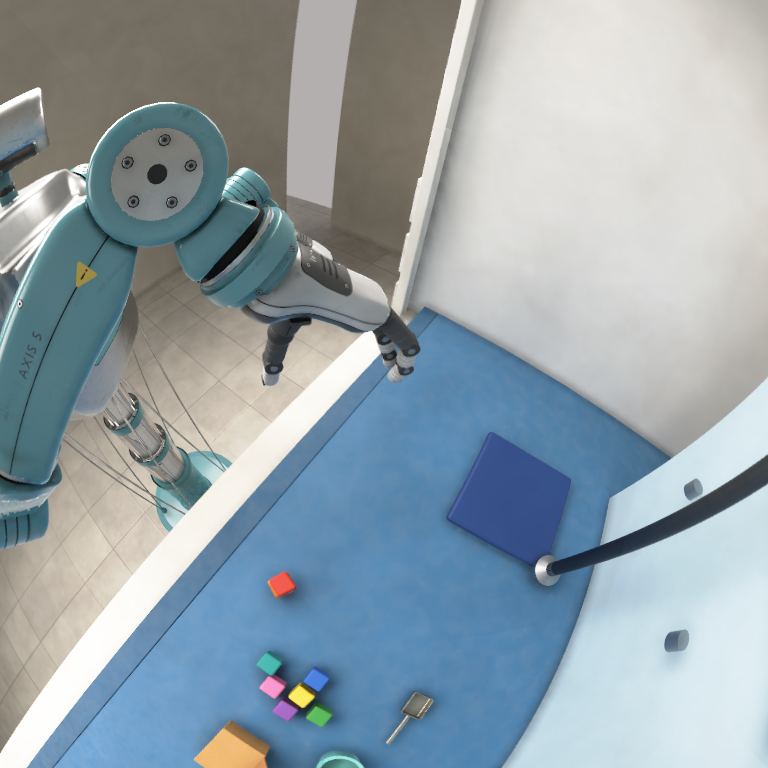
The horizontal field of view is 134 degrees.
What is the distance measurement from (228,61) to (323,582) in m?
3.47

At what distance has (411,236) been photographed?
982 mm

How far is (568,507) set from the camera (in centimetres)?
79.2

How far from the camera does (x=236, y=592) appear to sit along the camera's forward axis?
1.837ft

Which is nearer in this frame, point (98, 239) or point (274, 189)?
point (98, 239)

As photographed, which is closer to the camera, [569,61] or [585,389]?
[569,61]

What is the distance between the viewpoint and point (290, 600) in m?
0.57

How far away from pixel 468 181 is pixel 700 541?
3.528 ft

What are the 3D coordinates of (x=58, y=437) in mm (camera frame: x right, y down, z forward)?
(-179, 30, 116)

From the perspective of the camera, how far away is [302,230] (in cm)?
324.9

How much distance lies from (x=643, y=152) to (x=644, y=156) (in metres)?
0.01

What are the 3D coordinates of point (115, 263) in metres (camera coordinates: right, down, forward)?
(-0.117, -0.053, 0.103)

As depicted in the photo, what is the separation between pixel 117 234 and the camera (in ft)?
0.31

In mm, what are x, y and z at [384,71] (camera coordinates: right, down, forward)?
(4, -2629, 1882)

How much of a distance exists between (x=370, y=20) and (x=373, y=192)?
1.75 m

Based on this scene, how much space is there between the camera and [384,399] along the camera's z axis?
933mm

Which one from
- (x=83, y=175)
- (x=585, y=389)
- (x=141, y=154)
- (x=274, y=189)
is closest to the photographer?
(x=141, y=154)

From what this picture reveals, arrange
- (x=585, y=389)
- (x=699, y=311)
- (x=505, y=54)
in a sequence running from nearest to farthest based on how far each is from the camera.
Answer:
(x=505, y=54), (x=699, y=311), (x=585, y=389)

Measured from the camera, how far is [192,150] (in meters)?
0.10

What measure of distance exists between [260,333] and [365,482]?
1.79 metres

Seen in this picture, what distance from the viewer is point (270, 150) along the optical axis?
2666 mm

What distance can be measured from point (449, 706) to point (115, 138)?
91.2cm

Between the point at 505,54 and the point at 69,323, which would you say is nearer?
the point at 69,323
